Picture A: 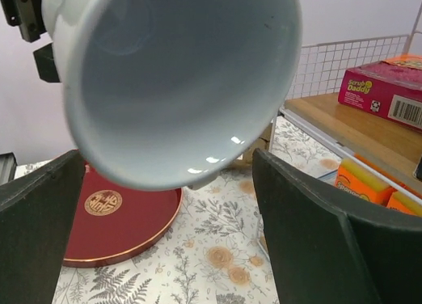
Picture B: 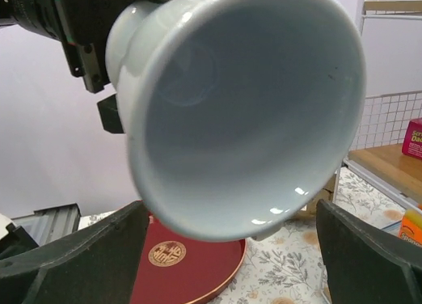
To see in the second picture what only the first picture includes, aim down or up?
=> down
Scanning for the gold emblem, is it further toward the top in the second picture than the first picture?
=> no
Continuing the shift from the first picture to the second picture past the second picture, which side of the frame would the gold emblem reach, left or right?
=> right
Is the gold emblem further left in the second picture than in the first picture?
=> no
